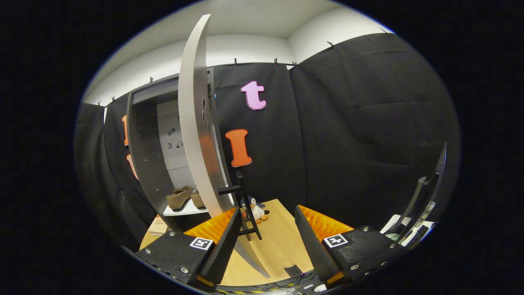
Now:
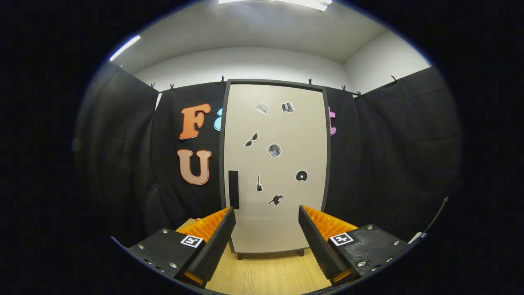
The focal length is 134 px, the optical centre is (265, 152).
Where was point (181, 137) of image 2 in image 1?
[125, 143]
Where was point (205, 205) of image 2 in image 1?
hidden
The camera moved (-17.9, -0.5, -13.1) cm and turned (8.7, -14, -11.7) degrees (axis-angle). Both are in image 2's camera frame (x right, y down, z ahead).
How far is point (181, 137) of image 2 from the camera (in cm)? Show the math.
In image 1: (125, 143)
Lens distortion: too large to triangulate
Estimated depth ~ 95.3 cm
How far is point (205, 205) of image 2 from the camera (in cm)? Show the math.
In image 1: hidden, so can't triangulate
Estimated depth ~ 96.2 cm
